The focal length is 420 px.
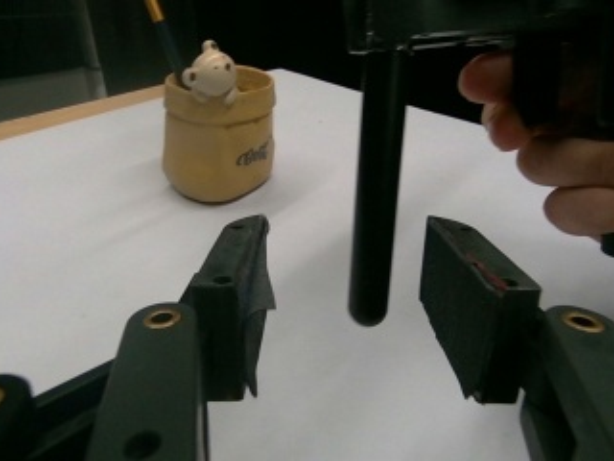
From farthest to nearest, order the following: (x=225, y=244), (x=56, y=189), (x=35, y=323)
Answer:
(x=56, y=189) → (x=35, y=323) → (x=225, y=244)

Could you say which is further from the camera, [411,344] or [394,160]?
[411,344]

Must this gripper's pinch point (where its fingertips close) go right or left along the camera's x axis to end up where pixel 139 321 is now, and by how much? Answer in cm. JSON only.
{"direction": "left", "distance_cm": 3.7}

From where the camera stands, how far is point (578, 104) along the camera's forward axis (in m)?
0.163

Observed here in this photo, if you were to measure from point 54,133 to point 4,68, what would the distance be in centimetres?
140.4

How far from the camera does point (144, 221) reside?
0.280 metres

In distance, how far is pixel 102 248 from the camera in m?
0.254

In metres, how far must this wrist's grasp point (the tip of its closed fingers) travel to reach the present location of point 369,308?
0.016

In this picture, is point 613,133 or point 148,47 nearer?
point 613,133

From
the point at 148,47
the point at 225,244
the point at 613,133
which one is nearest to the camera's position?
the point at 225,244

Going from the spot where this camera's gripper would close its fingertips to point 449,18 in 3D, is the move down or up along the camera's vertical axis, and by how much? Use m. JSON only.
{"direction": "up", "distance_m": 0.055}

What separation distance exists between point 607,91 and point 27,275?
27.8 cm

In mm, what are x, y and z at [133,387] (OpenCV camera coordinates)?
(-23, 21, 54)

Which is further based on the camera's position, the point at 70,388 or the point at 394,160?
the point at 394,160

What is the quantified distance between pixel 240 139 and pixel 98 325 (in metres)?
0.144

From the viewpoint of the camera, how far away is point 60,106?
1.580 metres

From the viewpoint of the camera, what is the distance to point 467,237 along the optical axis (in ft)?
0.296

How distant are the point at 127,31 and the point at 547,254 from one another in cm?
187.7

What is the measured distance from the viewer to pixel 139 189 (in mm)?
314

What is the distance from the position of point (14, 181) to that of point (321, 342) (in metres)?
0.266

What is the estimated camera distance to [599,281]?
0.263 m

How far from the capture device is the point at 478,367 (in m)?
0.074

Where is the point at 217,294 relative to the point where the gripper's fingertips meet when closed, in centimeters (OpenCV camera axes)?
(-2.5, 0.4, -4.0)

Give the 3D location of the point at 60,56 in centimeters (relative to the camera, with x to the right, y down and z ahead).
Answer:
(-90.3, -63.6, 151.4)

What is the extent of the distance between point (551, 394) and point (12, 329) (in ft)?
0.747

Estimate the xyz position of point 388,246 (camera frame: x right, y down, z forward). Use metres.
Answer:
(0.022, 0.004, 0.111)

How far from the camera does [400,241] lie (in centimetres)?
28.3
